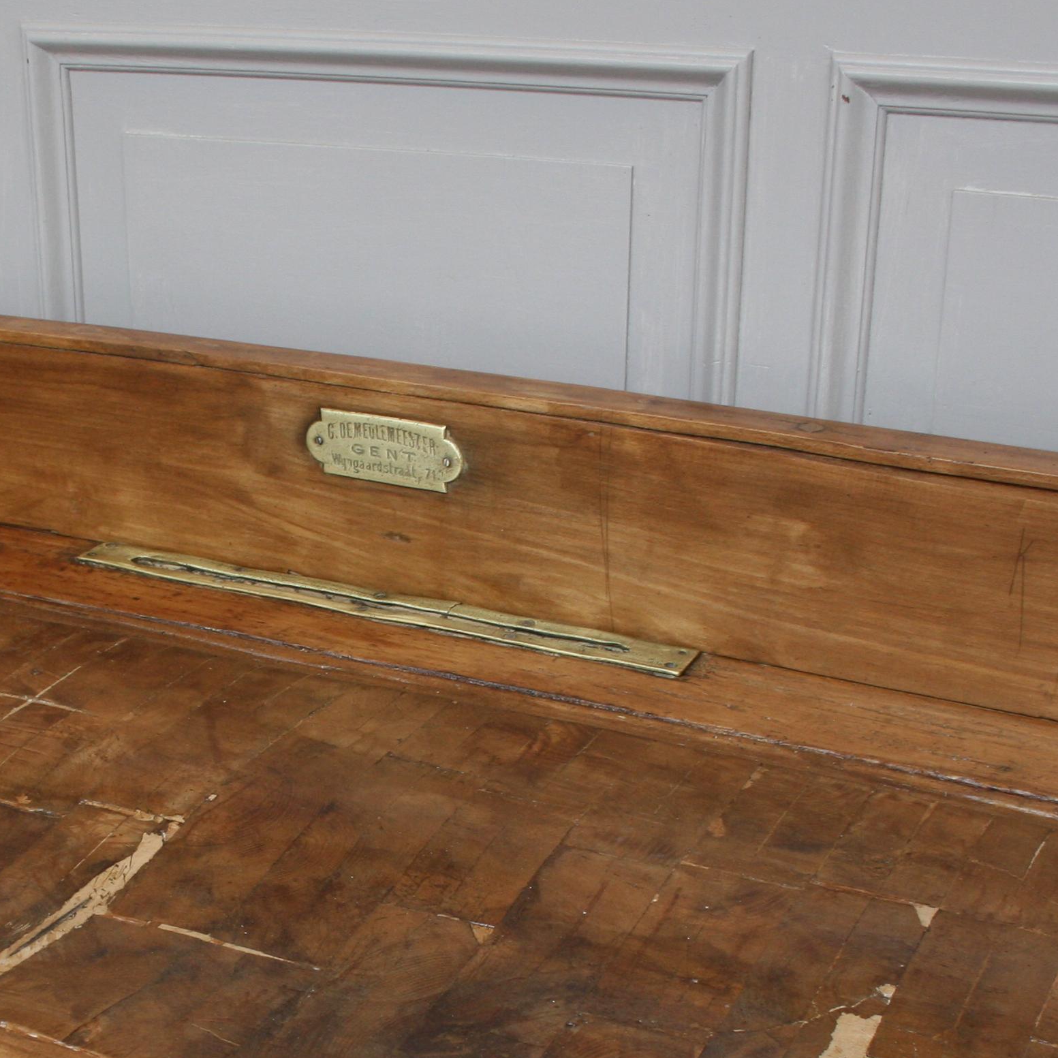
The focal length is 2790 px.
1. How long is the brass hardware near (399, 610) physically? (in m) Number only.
0.36
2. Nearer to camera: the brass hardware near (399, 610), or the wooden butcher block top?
wooden butcher block top
